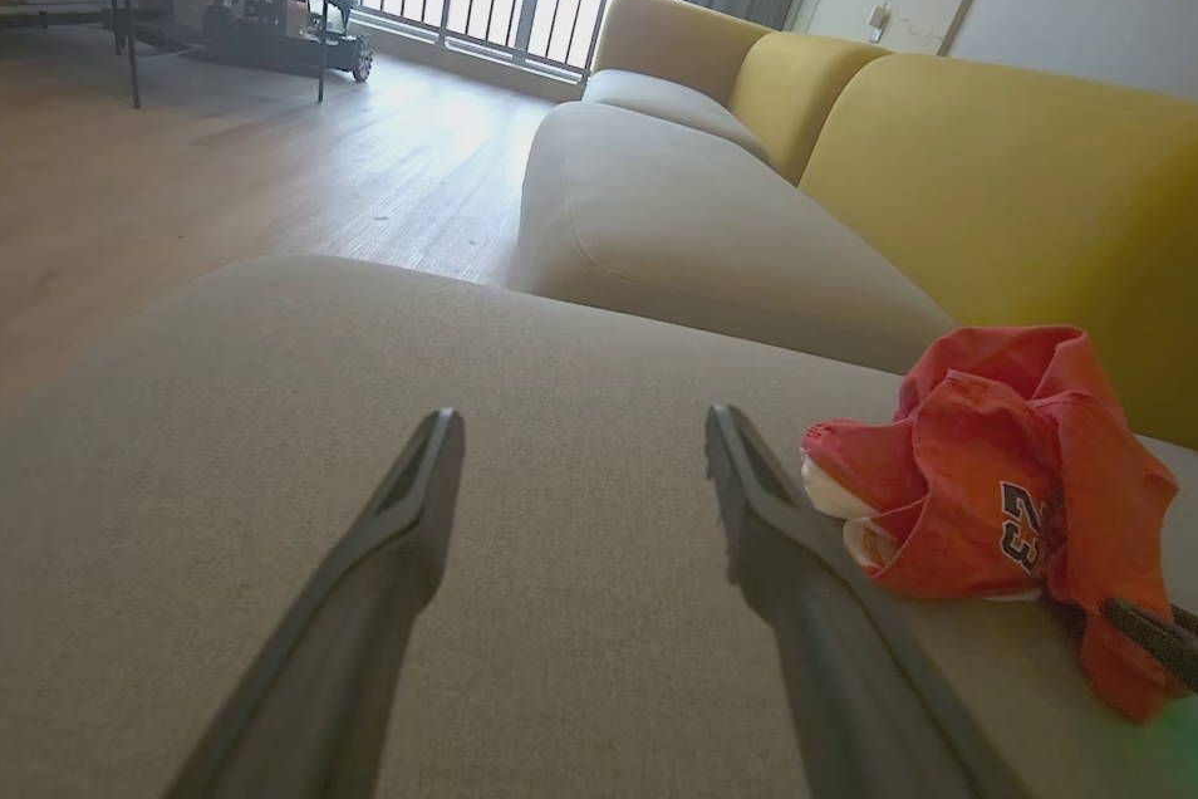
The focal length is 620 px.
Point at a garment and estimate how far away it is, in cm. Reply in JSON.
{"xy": [1007, 476], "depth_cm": 28.1}
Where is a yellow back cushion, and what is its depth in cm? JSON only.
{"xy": [1140, 216], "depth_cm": 66.3}
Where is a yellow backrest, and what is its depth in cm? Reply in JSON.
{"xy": [795, 74], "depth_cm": 189.8}
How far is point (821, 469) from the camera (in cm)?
31.0
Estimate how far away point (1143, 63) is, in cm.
105.6
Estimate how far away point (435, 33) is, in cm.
372.3
